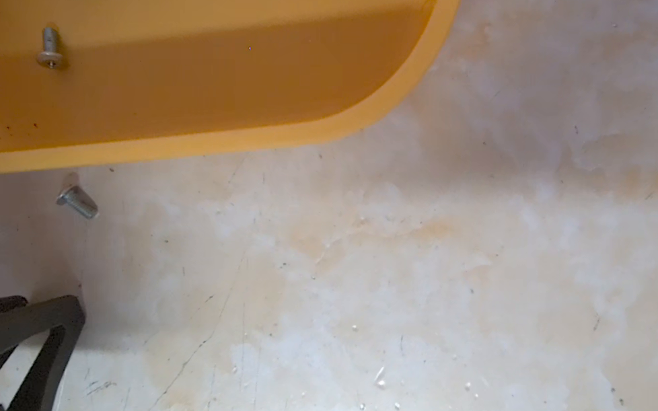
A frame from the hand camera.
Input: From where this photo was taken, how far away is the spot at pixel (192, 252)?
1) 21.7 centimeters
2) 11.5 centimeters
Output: 1) 21.7 centimeters
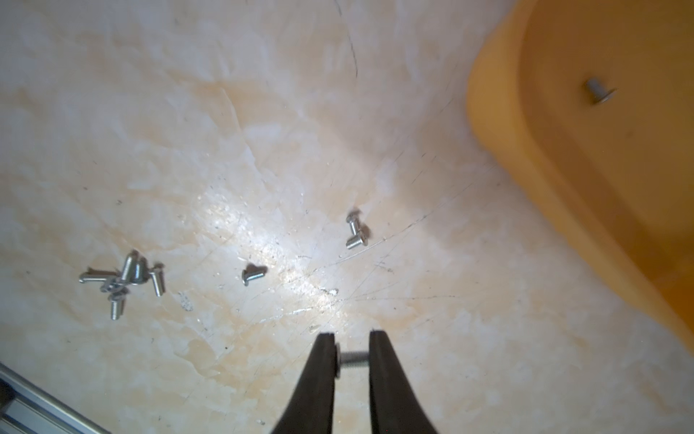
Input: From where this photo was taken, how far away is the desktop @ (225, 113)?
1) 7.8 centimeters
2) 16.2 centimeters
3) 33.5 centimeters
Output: 2) 16.2 centimeters
